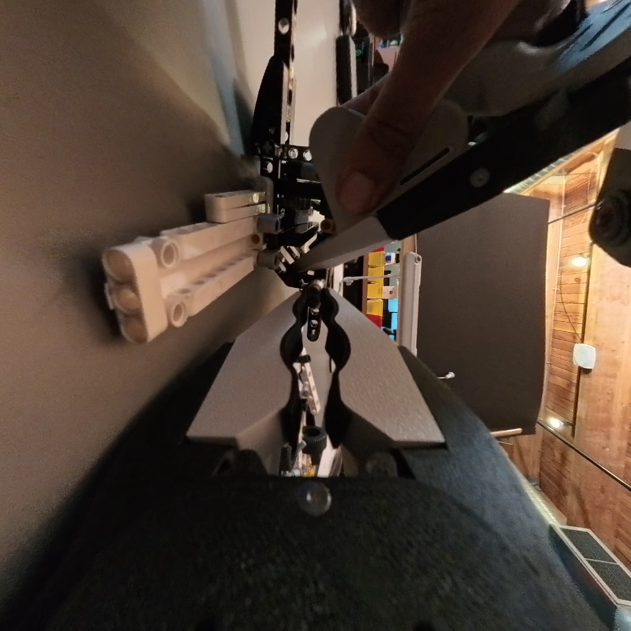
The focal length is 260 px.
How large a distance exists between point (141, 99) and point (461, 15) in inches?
3.54

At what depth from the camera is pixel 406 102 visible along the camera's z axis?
0.089m

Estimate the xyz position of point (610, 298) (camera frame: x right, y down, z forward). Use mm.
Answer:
(3068, -173, 2753)

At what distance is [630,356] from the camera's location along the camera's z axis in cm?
265.1

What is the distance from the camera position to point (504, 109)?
0.095m

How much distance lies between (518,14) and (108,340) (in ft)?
0.516

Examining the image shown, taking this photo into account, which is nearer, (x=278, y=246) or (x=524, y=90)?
(x=524, y=90)

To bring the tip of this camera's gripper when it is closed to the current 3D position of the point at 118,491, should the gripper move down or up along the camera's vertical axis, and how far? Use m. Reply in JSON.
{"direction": "down", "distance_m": 0.050}

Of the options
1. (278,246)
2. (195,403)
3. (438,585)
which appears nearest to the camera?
(438,585)

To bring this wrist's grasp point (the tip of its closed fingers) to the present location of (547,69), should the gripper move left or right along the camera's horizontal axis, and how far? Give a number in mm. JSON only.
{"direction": "right", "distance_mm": 77}

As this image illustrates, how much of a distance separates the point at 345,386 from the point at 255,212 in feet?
0.281

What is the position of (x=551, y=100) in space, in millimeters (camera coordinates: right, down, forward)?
(69, -63, 77)

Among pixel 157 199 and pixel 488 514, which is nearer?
pixel 488 514

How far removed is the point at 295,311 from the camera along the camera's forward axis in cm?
11.3

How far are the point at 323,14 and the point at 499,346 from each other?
1.830ft

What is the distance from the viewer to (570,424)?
3.301m

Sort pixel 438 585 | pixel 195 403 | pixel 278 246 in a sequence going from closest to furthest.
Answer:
pixel 438 585, pixel 195 403, pixel 278 246

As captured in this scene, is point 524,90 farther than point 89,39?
Yes

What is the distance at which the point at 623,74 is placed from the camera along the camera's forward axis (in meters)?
0.072

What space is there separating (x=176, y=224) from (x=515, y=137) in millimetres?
109

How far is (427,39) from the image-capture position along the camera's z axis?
0.079 m

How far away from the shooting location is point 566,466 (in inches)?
131.49

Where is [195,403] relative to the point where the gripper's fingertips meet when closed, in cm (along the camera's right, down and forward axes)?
(-3.3, 3.9, -8.0)

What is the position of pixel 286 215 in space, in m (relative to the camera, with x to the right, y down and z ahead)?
(-0.016, -0.053, 0.140)

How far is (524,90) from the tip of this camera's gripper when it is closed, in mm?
113

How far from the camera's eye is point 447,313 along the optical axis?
1.522ft

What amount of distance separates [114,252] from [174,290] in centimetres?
2.3
